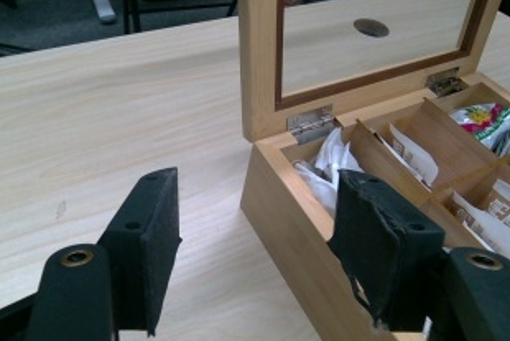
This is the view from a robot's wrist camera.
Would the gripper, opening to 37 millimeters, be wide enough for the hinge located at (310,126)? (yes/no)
Yes.
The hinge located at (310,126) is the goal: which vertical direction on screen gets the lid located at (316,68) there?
Down.
